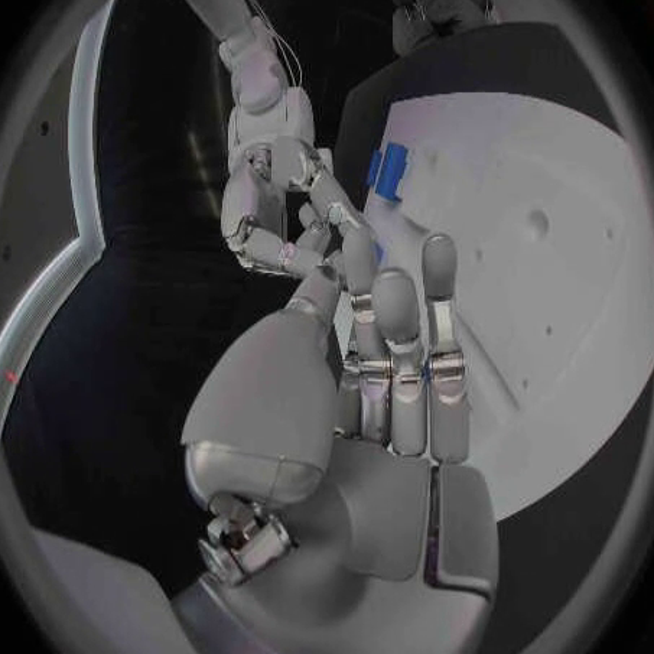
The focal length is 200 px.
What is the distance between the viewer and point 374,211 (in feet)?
0.929

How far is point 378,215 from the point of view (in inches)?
10.62

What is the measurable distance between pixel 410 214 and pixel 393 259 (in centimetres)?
5.8

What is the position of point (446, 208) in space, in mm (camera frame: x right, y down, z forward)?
(112, -88, 150)

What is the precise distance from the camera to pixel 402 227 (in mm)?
218

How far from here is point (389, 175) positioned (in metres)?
0.202

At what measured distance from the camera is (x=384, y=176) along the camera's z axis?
0.205 m

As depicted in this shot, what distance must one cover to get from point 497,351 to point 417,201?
5.44 inches

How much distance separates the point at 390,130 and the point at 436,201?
163mm

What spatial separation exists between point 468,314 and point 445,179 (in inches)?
4.11

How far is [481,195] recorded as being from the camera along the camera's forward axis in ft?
0.370

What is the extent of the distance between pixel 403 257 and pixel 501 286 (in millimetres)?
125

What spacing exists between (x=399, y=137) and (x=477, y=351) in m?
0.245

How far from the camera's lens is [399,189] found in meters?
0.205

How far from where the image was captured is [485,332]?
0.368ft

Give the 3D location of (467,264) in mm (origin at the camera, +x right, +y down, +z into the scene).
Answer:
(111, -39, 130)

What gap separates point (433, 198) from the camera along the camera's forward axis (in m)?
0.158

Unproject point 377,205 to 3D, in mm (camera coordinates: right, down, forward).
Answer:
(79, -151, 277)
